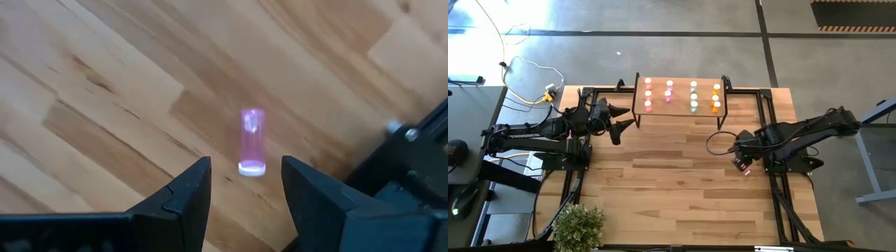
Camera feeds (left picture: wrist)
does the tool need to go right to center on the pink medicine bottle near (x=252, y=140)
yes
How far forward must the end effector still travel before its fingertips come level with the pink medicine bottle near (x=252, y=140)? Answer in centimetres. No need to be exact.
12cm
